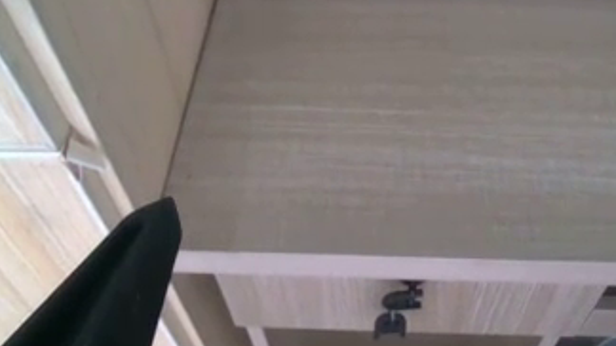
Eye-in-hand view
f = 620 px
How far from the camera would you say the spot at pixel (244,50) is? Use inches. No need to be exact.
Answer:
20 in
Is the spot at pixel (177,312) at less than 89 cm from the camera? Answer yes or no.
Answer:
Yes
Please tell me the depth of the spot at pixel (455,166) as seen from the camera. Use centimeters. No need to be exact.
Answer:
42 cm
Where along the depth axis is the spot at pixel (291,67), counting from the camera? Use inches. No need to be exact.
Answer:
19 in
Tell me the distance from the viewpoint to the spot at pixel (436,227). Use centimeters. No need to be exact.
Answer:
39 cm
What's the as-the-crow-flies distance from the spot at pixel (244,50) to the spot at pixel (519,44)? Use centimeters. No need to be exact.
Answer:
22 cm
